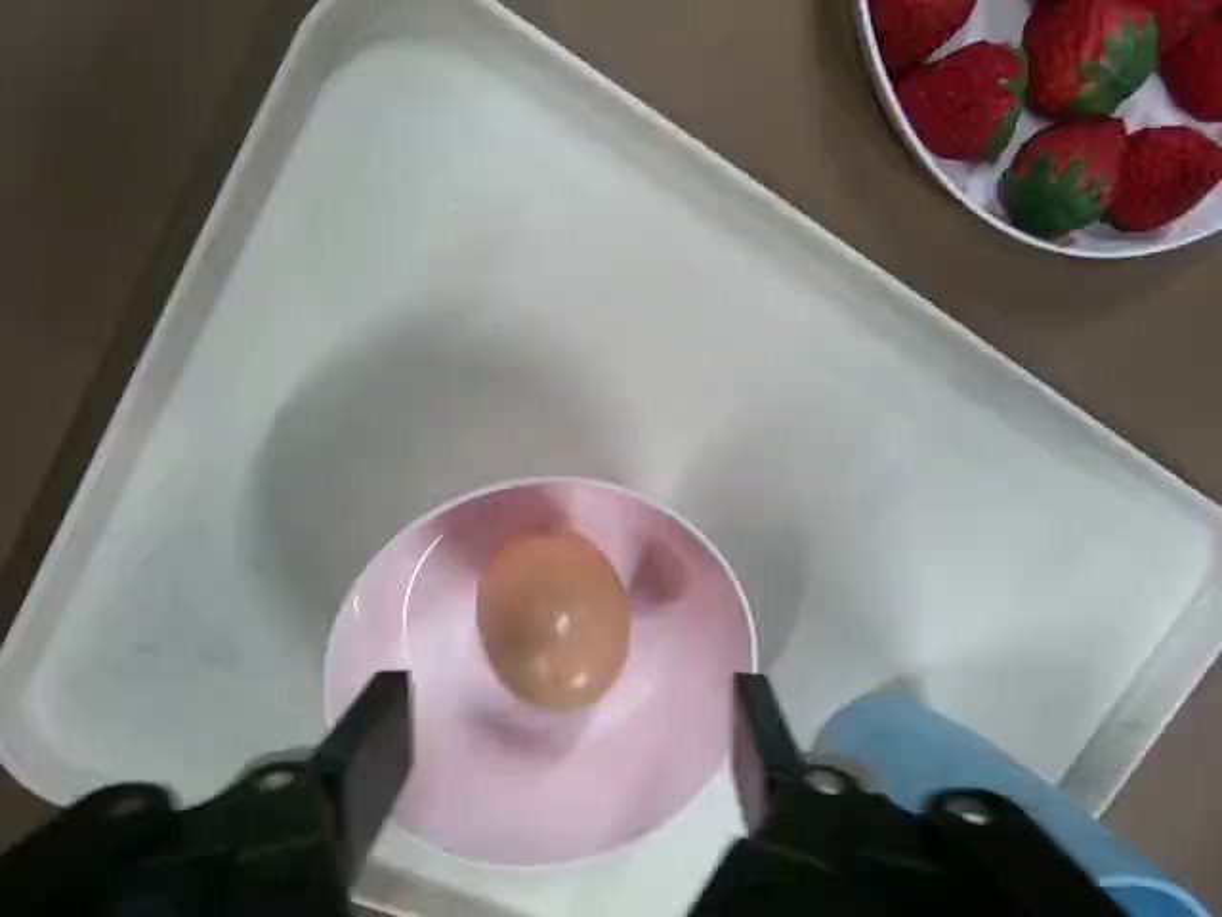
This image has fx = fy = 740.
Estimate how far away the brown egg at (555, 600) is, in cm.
20.9
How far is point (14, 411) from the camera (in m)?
0.207
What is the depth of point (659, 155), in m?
0.219
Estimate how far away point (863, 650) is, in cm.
27.1
